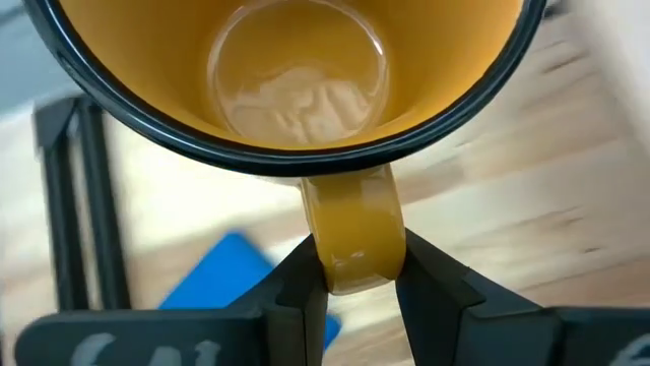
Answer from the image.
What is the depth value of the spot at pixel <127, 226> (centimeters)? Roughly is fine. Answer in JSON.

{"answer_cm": 38}

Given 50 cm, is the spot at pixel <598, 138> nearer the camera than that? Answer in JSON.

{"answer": true}

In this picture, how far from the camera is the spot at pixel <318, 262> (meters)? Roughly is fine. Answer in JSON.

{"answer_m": 0.08}

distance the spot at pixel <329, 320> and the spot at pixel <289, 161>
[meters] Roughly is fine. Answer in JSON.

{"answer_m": 0.28}

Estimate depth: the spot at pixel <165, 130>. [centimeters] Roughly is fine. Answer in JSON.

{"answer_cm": 6}

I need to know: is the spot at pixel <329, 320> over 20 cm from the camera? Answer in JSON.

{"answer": true}

